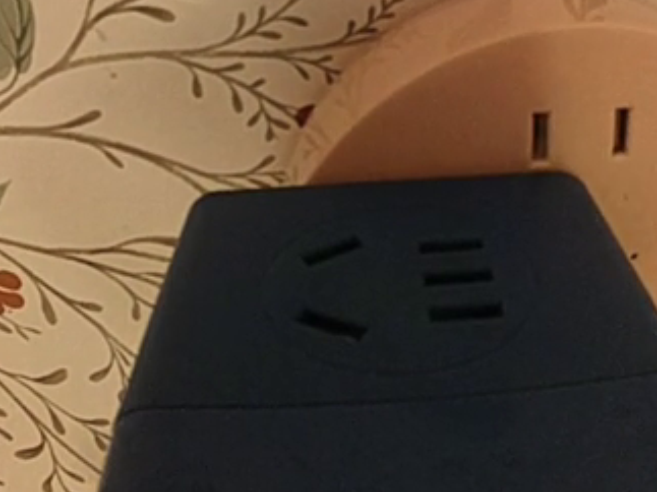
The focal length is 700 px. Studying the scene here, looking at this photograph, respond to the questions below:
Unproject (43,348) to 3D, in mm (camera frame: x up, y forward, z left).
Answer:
(-26, 158, 69)

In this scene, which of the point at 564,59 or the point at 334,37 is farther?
the point at 334,37

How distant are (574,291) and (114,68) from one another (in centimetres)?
9.1

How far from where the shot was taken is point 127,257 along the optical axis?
0.471 feet

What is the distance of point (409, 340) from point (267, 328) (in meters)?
0.015

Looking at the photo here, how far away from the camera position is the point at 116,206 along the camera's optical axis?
13.7 cm

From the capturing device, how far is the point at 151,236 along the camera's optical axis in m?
0.141

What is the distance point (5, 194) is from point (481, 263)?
4.14 inches

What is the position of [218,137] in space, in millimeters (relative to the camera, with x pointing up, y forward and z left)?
(20, 129, 21)

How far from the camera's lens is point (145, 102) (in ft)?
0.413

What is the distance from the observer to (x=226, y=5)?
11.6 cm

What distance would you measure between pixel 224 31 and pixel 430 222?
0.189 feet

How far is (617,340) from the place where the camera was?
6.6cm

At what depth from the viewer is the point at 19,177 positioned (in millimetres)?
135

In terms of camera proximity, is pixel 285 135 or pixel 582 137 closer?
pixel 582 137

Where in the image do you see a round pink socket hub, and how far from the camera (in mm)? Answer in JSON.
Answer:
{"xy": [653, 181], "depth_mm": 97}

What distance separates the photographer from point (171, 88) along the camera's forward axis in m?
0.124
